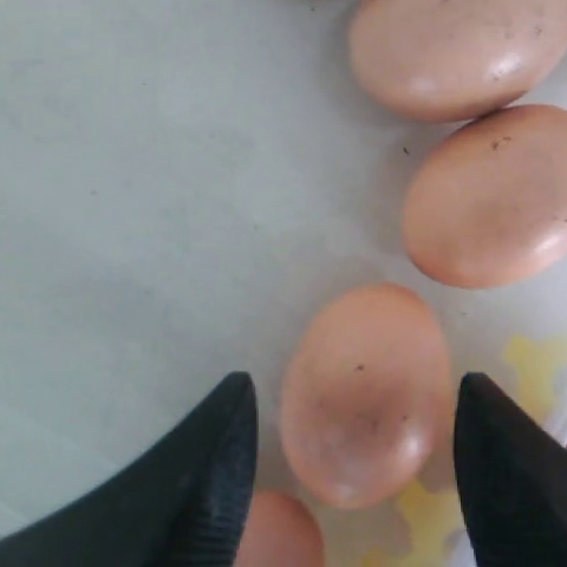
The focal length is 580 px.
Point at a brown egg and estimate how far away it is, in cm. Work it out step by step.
Location: (510, 191)
Opposite edges: (474, 123), (538, 272)
Size in the image = √((538 − 474)² + (272 − 123)²) = 162 px
Actual size ≈ 3.7 cm
Depth = focal length × actual size ÷ size in the image = 580 × 3.7 ÷ 162 = 13.2 cm
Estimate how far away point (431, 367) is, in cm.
13.8
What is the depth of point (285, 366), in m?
0.175
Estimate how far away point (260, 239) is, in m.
0.167
